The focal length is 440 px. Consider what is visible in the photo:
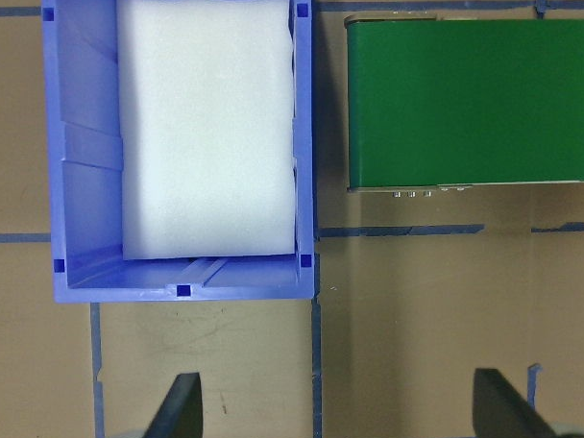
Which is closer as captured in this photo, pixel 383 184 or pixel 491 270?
pixel 383 184

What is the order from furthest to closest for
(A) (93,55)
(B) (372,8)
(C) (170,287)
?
(B) (372,8) → (A) (93,55) → (C) (170,287)

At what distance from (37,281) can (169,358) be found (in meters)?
0.165

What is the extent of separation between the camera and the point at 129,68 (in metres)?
0.441

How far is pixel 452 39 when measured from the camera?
40.0 cm

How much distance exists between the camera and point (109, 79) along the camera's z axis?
42.7cm

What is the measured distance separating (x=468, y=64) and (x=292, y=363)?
0.350 meters

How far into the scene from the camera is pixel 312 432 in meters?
0.494

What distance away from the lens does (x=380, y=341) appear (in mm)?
485

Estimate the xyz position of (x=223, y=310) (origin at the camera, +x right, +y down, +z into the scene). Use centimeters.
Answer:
(-7.5, 10.0, 48.6)

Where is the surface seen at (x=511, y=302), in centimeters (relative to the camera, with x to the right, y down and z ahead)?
(23.9, 9.1, 47.9)

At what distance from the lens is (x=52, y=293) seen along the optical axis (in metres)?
0.487

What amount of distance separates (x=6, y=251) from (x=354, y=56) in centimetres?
41.6

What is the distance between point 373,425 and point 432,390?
0.251 ft

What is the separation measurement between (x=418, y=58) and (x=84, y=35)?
0.294 metres

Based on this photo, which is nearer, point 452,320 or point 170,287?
point 170,287

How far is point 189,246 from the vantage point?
1.486 feet

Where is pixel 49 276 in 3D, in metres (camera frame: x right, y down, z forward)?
(-0.262, 0.062, 0.486)

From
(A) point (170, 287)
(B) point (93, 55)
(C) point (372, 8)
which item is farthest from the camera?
(C) point (372, 8)

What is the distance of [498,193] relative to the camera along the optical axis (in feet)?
1.544

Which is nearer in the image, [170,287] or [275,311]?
[170,287]

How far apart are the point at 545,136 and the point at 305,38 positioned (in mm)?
239

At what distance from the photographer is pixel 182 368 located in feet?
1.611
